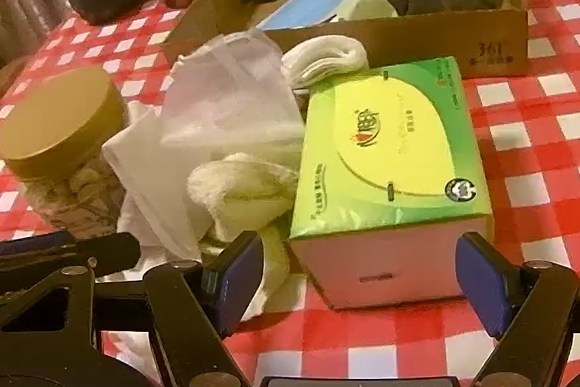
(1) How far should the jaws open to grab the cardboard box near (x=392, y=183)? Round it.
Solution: about 9 centimeters
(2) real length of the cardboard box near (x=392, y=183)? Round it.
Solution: about 14 centimeters
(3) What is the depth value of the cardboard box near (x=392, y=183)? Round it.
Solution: about 24 centimeters
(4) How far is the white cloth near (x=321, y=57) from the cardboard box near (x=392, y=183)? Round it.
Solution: about 11 centimeters
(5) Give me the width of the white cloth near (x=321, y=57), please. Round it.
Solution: about 3 centimeters
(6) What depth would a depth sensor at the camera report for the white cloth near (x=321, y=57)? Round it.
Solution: about 31 centimeters
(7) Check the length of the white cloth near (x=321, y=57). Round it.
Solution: about 5 centimeters
